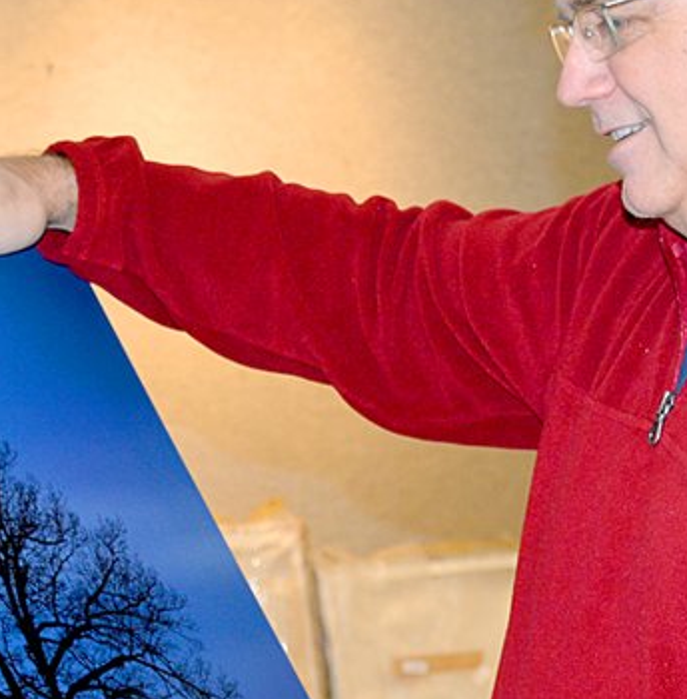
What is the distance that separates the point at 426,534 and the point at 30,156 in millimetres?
4337

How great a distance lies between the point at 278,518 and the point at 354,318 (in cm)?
361

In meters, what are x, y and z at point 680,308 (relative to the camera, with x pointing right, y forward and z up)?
(0.20, 1.31, 0.02)

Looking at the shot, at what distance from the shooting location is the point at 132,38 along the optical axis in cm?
539

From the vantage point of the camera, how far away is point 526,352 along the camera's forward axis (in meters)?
1.49

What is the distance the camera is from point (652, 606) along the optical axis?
3.95ft

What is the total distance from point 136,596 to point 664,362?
0.41 meters

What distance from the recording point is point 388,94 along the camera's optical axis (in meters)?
5.78

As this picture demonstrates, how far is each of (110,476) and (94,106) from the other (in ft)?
12.9

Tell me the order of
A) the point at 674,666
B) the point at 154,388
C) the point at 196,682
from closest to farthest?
1. the point at 674,666
2. the point at 196,682
3. the point at 154,388

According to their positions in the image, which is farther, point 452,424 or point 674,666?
point 452,424

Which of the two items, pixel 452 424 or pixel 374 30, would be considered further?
pixel 374 30

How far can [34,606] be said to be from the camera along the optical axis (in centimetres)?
138

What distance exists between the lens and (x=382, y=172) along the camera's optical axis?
18.9ft

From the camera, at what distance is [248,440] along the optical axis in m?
5.59

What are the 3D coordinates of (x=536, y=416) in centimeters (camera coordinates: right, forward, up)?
(14, 158, -5)

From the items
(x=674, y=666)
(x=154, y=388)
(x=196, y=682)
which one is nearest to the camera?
(x=674, y=666)

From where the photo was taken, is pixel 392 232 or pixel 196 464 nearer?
pixel 392 232

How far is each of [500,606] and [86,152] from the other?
3.90 meters

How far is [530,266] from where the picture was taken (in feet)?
4.92

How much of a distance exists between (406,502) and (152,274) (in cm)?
426

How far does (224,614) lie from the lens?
1531mm

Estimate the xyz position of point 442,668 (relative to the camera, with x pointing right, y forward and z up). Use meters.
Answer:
(0.25, 5.23, -0.79)
